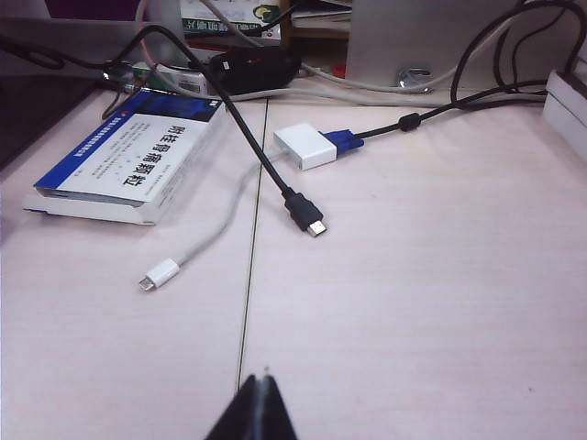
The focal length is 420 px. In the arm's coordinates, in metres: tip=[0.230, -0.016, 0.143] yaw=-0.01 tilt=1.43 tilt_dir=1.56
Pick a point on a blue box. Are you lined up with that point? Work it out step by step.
Blue box: pixel (129, 156)
Spot straight below the gripper: below the image
Gap right in the image ~ -0.142 m
Gap up in the image ~ 0.267 m
Image right, in the arm's axes = (cos(yaw), sin(yaw)) = (cos(-0.01), sin(-0.01)) = (1.000, -0.010)
Image up, in the arm's axes = (-sin(yaw), cos(yaw)) = (0.010, 1.000)
Move = gap right * image right + gap up * image up = -0.142 * (1.000, -0.010) + 0.267 * (0.010, 1.000) = (-0.139, 0.268) m
New position = tip + move = (0.230, -0.016) + (-0.139, 0.268) = (0.091, 0.252) m
Length of the move = sqrt((-0.139)**2 + 0.268**2) = 0.302 m
Lined up (within 0.02 m)? 0.302 >= 0.02, so no
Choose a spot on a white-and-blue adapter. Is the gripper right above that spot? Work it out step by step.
White-and-blue adapter: pixel (312, 144)
Spot straight below the gripper: below the image
Gap right in the image ~ 0.016 m
Gap up in the image ~ 0.311 m
Image right, in the arm's axes = (cos(yaw), sin(yaw)) = (cos(-0.01), sin(-0.01)) = (1.000, -0.010)
Image up, in the arm's axes = (-sin(yaw), cos(yaw)) = (0.010, 1.000)
Move = gap right * image right + gap up * image up = 0.016 * (1.000, -0.010) + 0.311 * (0.010, 1.000) = (0.019, 0.311) m
New position = tip + move = (0.230, -0.016) + (0.019, 0.311) = (0.249, 0.295) m
Length of the move = sqrt(0.019**2 + 0.311**2) = 0.312 m
Lined up (within 0.02 m)? 0.312 >= 0.02, so no
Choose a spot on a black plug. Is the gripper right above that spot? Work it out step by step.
Black plug: pixel (307, 215)
Spot straight below the gripper: below the image
Gap right in the image ~ 0.012 m
Gap up in the image ~ 0.206 m
Image right, in the arm's axes = (cos(yaw), sin(yaw)) = (cos(-0.01), sin(-0.01)) = (1.000, -0.010)
Image up, in the arm's axes = (-sin(yaw), cos(yaw)) = (0.010, 1.000)
Move = gap right * image right + gap up * image up = 0.012 * (1.000, -0.010) + 0.206 * (0.010, 1.000) = (0.014, 0.206) m
New position = tip + move = (0.230, -0.016) + (0.014, 0.206) = (0.244, 0.190) m
Length of the move = sqrt(0.014**2 + 0.206**2) = 0.206 m
Lined up (within 0.02 m)? 0.206 >= 0.02, so no
